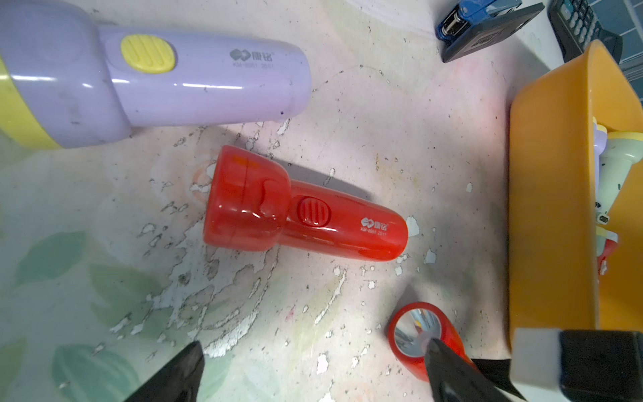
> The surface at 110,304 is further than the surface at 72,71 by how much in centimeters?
3.3 centimeters
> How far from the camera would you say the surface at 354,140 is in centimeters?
17.4 centimeters
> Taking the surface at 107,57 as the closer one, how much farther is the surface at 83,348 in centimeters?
2.0 centimeters
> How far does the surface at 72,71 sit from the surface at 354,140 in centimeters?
14.9 centimeters
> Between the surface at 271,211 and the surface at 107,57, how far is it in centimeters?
7.7 centimeters
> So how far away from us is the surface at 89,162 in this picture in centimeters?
10.6 centimeters
